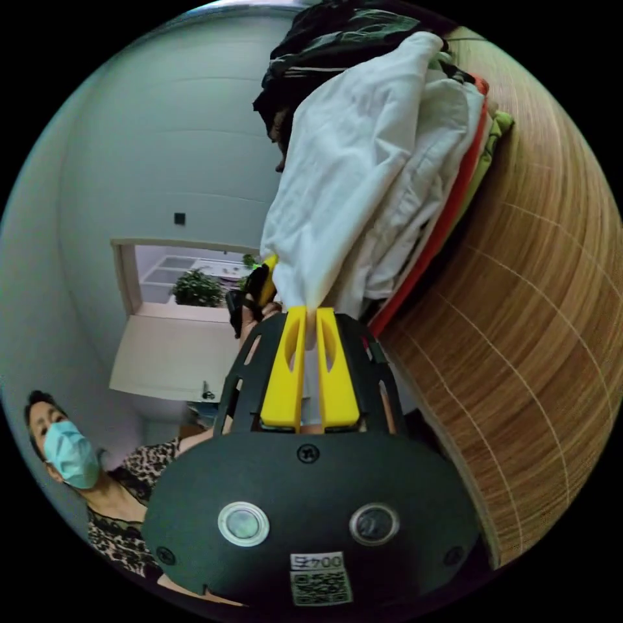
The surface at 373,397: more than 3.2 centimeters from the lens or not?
Yes.
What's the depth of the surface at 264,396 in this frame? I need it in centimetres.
About 6.7 centimeters.
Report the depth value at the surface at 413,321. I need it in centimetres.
I'd say 24.1 centimeters.
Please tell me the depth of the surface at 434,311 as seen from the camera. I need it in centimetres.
About 21.0 centimeters.
